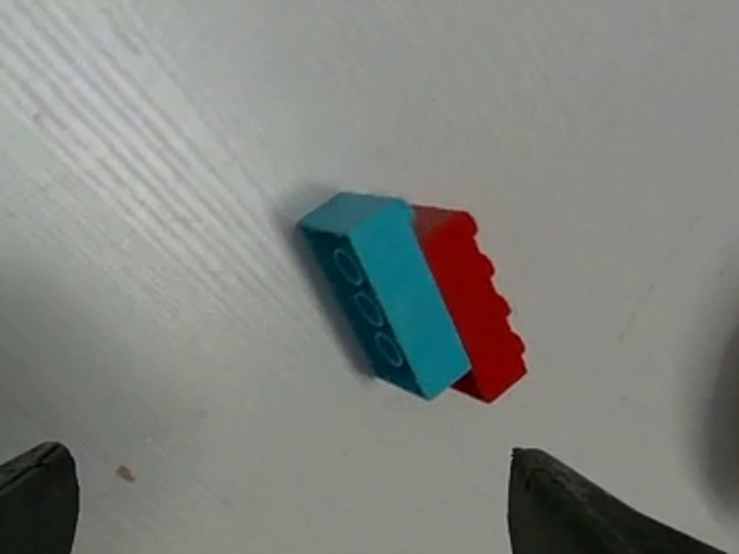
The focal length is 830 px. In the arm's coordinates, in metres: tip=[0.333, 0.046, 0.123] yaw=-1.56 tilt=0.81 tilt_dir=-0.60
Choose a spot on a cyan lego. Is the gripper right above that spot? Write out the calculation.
Cyan lego: at (361, 235)
Going straight down, the gripper lands at: (105, 346)
Offset right in the picture: about 0.066 m
Offset up in the picture: about 0.031 m
Picture right, in the arm's axes = (cos(yaw), sin(yaw)) = (cos(-1.56), sin(-1.56)) = (0.011, -1.000)
Picture up, in the arm's axes = (-sin(yaw), cos(yaw)) = (1.000, 0.011)
Move = offset right * picture right + offset up * picture up = 0.066 * (0.011, -1.000) + 0.031 * (1.000, 0.011) = (0.032, -0.066) m
Target = tip + move = (0.333, 0.046) + (0.032, -0.066) = (0.365, -0.020) m
Length of the move = sqrt(0.032^2 + (-0.066)^2) = 0.073 m
Lined up (within 0.02 m)? 0.073 >= 0.02, so no
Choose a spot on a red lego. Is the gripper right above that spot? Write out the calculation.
Red lego: at (464, 273)
Going straight down, the gripper lands at: (105, 346)
Offset right in the picture: about 0.104 m
Offset up in the picture: about 0.018 m
Picture right, in the arm's axes = (cos(yaw), sin(yaw)) = (cos(-1.56), sin(-1.56)) = (0.011, -1.000)
Picture up, in the arm's axes = (-sin(yaw), cos(yaw)) = (1.000, 0.011)
Move = offset right * picture right + offset up * picture up = 0.104 * (0.011, -1.000) + 0.018 * (1.000, 0.011) = (0.019, -0.104) m
Target = tip + move = (0.333, 0.046) + (0.019, -0.104) = (0.352, -0.058) m
Length of the move = sqrt(0.019^2 + (-0.104)^2) = 0.106 m
Lined up (within 0.02 m)? 0.106 >= 0.02, so no
